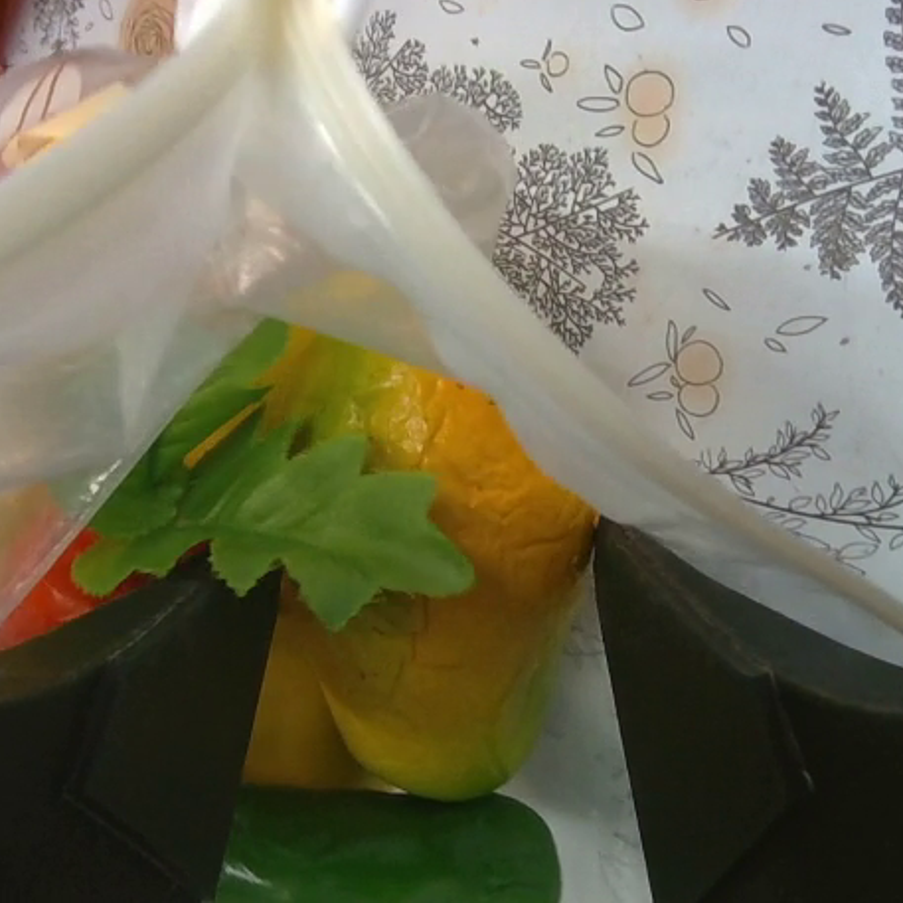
Prompt: Is it a move to the right to line the TCP up with the red tomato at column 36, row 607?
A) Yes
B) No
Response: B

Prompt: Depth estimate for the red tomato at column 36, row 607, please.
A) 13 cm
B) 3 cm
C) 7 cm
D) 27 cm
Response: A

